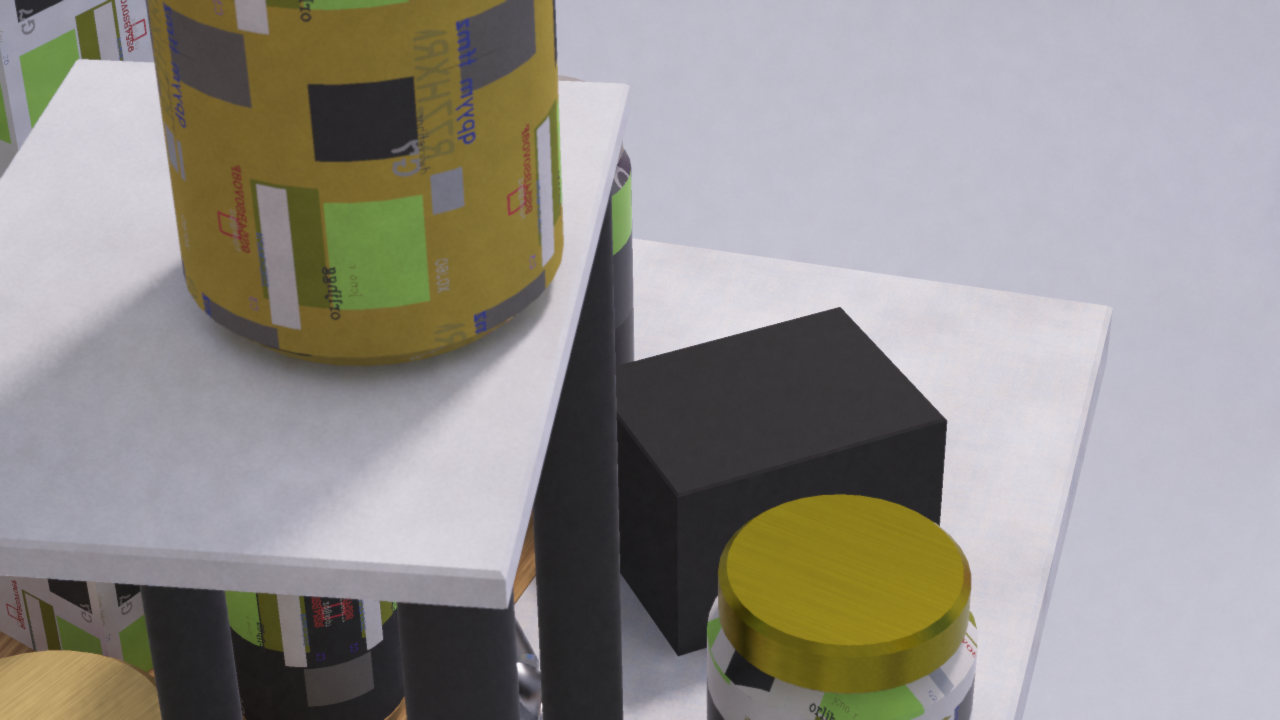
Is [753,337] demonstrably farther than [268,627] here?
Yes

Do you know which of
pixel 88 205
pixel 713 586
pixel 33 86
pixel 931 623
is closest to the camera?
pixel 88 205

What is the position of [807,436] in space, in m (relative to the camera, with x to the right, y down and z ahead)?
(0.051, 0.023, 0.764)

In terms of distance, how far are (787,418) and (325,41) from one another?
0.389 metres

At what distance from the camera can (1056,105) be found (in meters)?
2.907

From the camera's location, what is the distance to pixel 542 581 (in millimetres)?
584

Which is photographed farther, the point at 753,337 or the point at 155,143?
the point at 753,337

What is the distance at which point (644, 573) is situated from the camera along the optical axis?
2.583 feet

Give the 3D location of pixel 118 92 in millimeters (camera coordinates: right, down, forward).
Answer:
(-111, -57, 531)

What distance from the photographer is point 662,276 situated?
3.145 feet

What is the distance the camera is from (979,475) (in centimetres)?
85.2

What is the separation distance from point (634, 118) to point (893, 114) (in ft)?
0.986

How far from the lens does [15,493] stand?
1.365ft

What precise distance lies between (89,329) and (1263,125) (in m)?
2.554

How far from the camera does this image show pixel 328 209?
1.379 ft

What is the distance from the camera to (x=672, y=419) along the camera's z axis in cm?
77.3

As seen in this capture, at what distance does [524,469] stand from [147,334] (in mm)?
82
